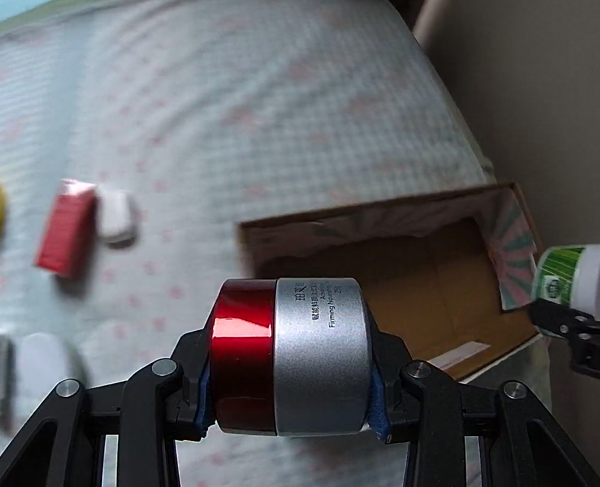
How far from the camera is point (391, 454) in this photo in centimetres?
30.2

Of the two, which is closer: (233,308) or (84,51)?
(233,308)

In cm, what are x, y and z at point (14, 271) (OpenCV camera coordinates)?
(-34.2, 4.0, 28.9)

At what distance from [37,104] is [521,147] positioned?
33.65 inches

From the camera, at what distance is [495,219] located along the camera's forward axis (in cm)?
36.1

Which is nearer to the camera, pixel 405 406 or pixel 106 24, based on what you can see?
pixel 405 406

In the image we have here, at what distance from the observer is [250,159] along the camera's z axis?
380 millimetres

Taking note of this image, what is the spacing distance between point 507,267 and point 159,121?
1.544 ft

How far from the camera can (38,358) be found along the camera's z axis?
0.793 feet

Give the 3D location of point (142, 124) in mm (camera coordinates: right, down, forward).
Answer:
(-200, -150, 369)

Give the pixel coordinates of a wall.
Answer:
(590, 53)

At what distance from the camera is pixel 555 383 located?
473 mm

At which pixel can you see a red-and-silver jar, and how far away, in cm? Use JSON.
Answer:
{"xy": [290, 355], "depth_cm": 8.4}

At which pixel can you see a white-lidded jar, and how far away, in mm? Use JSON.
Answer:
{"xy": [40, 365], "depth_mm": 240}

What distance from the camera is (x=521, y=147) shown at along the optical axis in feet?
1.754

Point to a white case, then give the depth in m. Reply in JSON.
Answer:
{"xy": [115, 217], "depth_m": 0.321}

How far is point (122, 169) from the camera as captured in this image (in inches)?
13.78

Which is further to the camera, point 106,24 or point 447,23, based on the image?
point 447,23

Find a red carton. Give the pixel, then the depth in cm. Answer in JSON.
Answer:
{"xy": [65, 234], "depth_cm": 28.2}

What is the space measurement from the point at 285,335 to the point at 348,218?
209mm

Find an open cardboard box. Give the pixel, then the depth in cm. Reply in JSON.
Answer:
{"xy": [400, 292], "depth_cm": 36.1}

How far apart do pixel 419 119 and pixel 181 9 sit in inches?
16.99

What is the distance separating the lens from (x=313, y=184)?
0.384 meters
